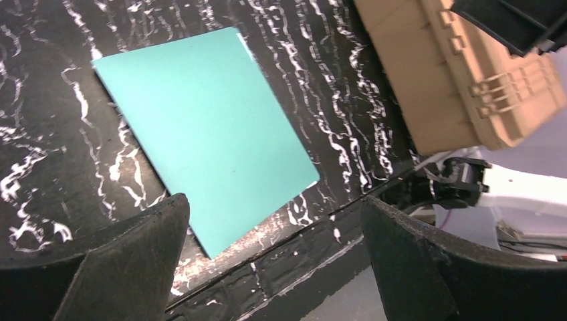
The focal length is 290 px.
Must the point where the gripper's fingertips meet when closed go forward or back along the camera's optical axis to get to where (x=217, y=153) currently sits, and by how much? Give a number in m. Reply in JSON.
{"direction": "forward", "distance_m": 0.294}

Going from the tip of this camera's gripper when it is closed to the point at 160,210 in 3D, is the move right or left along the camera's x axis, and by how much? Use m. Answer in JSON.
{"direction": "left", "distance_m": 0.044}

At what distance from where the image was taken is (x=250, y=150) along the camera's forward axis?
468 mm

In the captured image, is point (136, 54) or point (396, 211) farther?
point (136, 54)

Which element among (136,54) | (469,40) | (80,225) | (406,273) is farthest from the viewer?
(469,40)

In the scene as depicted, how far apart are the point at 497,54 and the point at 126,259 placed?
1.955ft

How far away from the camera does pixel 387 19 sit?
23.34 inches

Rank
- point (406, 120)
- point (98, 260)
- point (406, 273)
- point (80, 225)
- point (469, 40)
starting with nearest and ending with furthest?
1. point (98, 260)
2. point (406, 273)
3. point (80, 225)
4. point (469, 40)
5. point (406, 120)

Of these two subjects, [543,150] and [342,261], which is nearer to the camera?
[342,261]

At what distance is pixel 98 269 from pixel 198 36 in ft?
1.502

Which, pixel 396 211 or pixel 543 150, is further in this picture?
pixel 543 150

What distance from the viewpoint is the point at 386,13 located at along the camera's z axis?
0.588m

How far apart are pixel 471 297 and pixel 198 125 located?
41.7 centimetres

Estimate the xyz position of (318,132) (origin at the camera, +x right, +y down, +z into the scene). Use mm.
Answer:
(75, -58, 542)

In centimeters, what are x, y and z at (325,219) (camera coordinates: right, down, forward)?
(8.4, 10.1, 51.8)

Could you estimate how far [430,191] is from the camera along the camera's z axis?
56.7 centimetres

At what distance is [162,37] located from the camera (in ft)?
1.435

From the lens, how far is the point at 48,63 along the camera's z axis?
36.4 cm

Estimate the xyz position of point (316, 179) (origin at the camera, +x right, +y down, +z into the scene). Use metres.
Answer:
(0.068, 0.029, 0.517)

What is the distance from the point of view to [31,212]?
0.330 metres

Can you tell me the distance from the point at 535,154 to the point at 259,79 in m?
0.664

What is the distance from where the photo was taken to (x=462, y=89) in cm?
50.2

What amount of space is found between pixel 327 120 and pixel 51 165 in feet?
1.426

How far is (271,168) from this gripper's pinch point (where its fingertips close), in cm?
33.0

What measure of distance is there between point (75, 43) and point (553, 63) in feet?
2.710

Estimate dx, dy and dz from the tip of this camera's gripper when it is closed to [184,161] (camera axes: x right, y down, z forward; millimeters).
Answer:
(-134, -20, 268)

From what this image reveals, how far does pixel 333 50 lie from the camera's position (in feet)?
1.963
